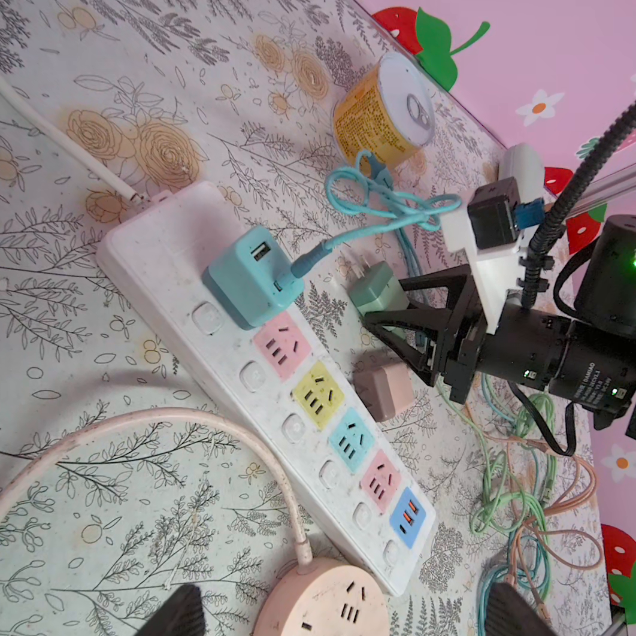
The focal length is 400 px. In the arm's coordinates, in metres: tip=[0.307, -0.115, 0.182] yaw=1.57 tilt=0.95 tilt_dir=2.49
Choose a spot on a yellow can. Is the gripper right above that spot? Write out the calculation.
Yellow can: at (382, 118)
Spot straight below the gripper: (137, 535)
Error right in the image ≈ 0.138 m
Error up in the image ≈ 0.298 m
Image right, in the arm's axes = (cos(yaw), sin(yaw)) = (cos(1.57), sin(1.57)) = (0.001, 1.000)
Image up, in the arm's axes = (-sin(yaw), cos(yaw)) = (-1.000, 0.001)
Move = error right · image right + error up · image up = 0.138 · (0.001, 1.000) + 0.298 · (-1.000, 0.001) = (-0.298, 0.138) m
Target = tip + move = (0.307, -0.115) + (-0.298, 0.138) = (0.009, 0.023) m
Length of the move = √((-0.298)² + 0.138²) = 0.328 m
Lined up (within 0.02 m)? 0.328 ≥ 0.02, so no
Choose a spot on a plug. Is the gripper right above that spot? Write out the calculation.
Plug: at (250, 278)
Spot straight below the gripper: (137, 535)
Error right in the image ≈ 0.021 m
Error up in the image ≈ 0.121 m
Image right, in the arm's axes = (cos(yaw), sin(yaw)) = (cos(1.57), sin(1.57)) = (0.001, 1.000)
Image up, in the arm's axes = (-sin(yaw), cos(yaw)) = (-1.000, 0.001)
Move = error right · image right + error up · image up = 0.021 · (0.001, 1.000) + 0.121 · (-1.000, 0.001) = (-0.121, 0.021) m
Target = tip + move = (0.307, -0.115) + (-0.121, 0.021) = (0.186, -0.094) m
Length of the move = √((-0.121)² + 0.021²) = 0.123 m
Lined up (within 0.02 m)? 0.123 ≥ 0.02, so no
